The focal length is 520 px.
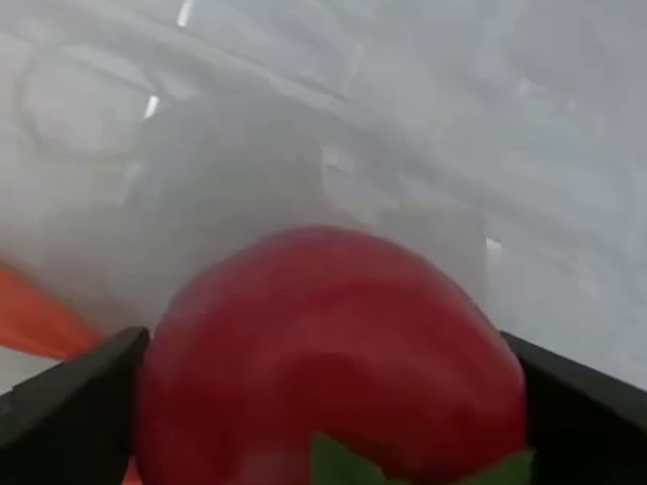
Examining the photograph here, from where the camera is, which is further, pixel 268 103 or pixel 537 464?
pixel 268 103

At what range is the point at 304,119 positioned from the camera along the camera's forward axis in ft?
0.386

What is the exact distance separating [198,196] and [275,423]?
0.204ft

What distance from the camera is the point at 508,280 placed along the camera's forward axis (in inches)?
5.19

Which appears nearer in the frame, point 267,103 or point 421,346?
point 421,346

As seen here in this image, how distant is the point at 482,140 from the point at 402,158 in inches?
0.76

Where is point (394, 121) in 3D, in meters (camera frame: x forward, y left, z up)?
(0.121, -0.016, 0.027)

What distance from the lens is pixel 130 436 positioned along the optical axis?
0.089 meters

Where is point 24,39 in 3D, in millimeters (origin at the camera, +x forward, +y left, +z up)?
(106, 64, 43)

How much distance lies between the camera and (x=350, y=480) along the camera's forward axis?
0.212 ft

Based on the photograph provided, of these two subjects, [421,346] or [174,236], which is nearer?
[421,346]

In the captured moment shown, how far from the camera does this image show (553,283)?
5.27 inches

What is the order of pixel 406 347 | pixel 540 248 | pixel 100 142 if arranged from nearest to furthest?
pixel 406 347
pixel 100 142
pixel 540 248

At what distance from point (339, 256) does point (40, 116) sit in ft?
0.245

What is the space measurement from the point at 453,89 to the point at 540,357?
62 millimetres

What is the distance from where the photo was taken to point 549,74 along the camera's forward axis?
0.410 ft

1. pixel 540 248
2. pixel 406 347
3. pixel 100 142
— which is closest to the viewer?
pixel 406 347

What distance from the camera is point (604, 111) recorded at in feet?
0.421

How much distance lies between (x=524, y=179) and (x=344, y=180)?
0.141 feet

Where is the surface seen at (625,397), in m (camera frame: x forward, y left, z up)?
(0.080, -0.044, -0.023)

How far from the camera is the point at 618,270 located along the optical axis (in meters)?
0.136

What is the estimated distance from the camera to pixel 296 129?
0.118 m
